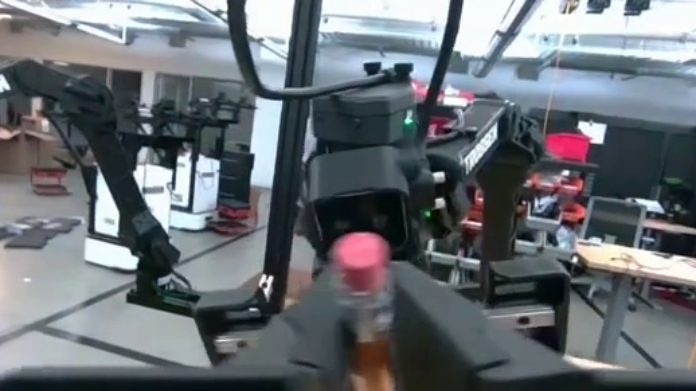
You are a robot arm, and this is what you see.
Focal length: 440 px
Is the spot at column 646, row 325 in excess of 500 cm from the lens? -> no
does the camera sit more than 100 cm from the spot at column 104, row 246 -> yes
Quick one: the spot at column 559, row 280 or the spot at column 617, row 194, which is farther out from the camera? -> the spot at column 617, row 194
What depth does the camera see the spot at column 649, row 216 at in centimeters? -> 382 cm
Let me check the distance from the spot at column 42, row 20 to the spot at column 649, row 216. Use centimeters. -> 613 cm
